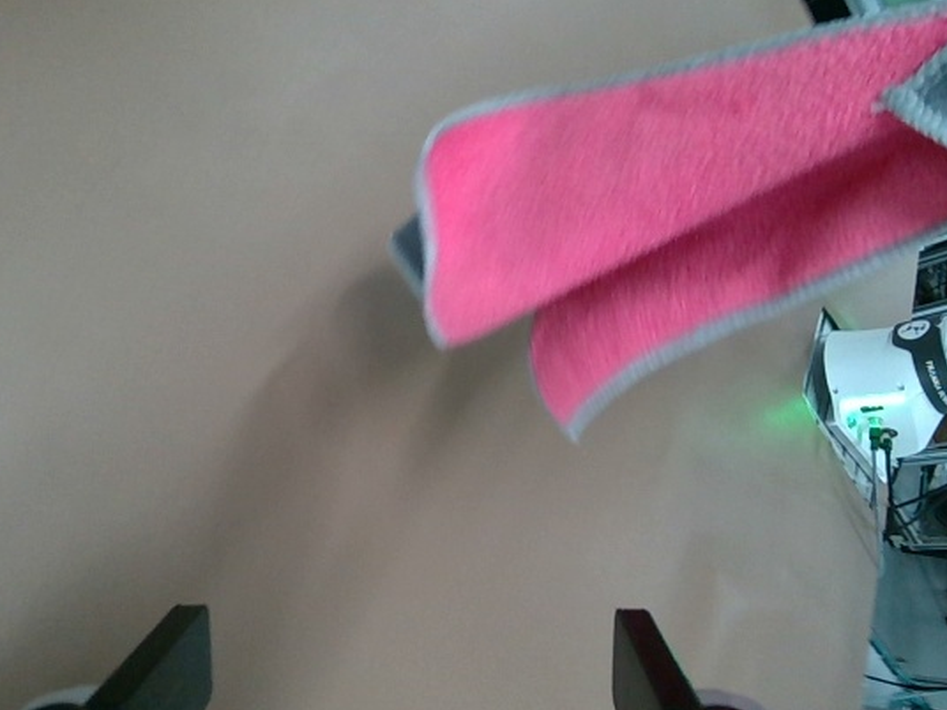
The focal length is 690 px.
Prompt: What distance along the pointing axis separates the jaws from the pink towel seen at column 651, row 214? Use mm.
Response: approximately 108 millimetres

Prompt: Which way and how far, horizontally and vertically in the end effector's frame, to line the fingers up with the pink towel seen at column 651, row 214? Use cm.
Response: 8.4 centimetres right and 11.1 centimetres up

